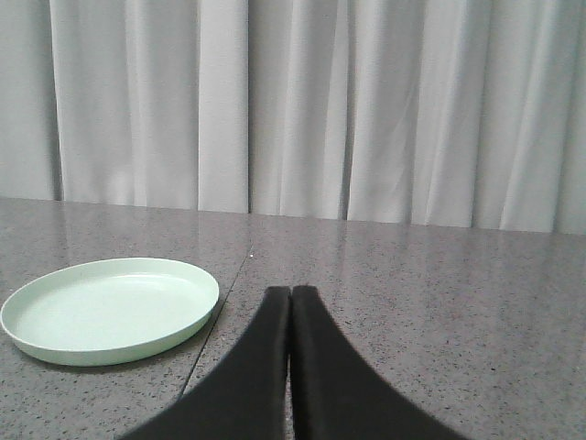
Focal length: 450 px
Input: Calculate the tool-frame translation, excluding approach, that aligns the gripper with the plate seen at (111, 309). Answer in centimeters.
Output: left 16.7 cm, down 17.8 cm
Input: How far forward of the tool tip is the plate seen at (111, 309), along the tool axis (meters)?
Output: 0.270 m
